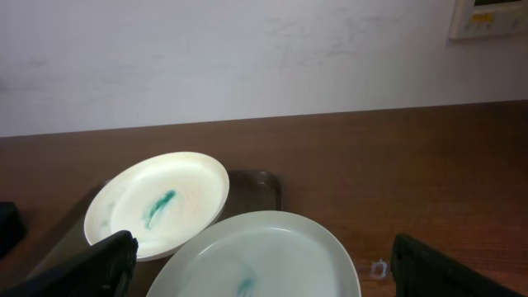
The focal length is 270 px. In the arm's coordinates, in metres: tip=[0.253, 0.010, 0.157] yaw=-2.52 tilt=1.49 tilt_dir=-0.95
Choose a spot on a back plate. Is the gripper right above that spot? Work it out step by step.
Back plate: at (157, 205)
Spot straight below the gripper: below the image
Offset right in the image ≈ -0.161 m
Offset up in the image ≈ 0.217 m
Image right, in the arm's axes = (cos(yaw), sin(yaw)) = (cos(-2.52), sin(-2.52)) = (-0.813, -0.582)
Image up, in the arm's axes = (-sin(yaw), cos(yaw)) = (0.582, -0.813)
Move = offset right × image right + offset up × image up = -0.161 × (-0.813, -0.582) + 0.217 × (0.582, -0.813) = (0.257, -0.083) m
New position = tip + move = (0.253, 0.010) + (0.257, -0.083) = (0.510, -0.073) m
Length of the move = √(0.257² + (-0.083)²) = 0.270 m
Lined up (within 0.02 m)? 0.270 ≥ 0.02, so no
